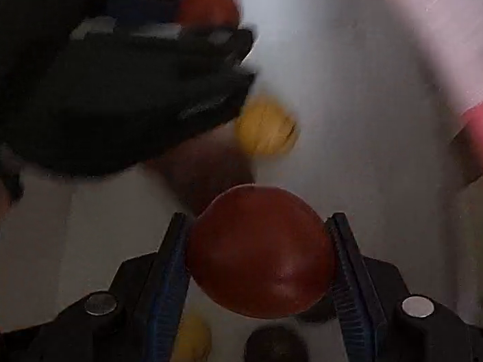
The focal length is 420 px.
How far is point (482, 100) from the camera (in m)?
0.13
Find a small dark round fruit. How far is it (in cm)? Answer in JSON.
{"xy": [276, 355], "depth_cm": 21.8}
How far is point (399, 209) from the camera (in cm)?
24.2
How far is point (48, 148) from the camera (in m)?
0.09
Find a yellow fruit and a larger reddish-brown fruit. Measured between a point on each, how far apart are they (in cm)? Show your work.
Yellow fruit: at (192, 345), depth ≈ 22.3 cm
Larger reddish-brown fruit: at (261, 253), depth ≈ 10.1 cm
Offset across the image ≈ 10.8 cm
Depth offset = 22.3 − 10.1 = 12.2 cm
Straight-line distance = √(offset across the image² + depth offset²) = √(10.8² + 12.2²) = 16.3 cm
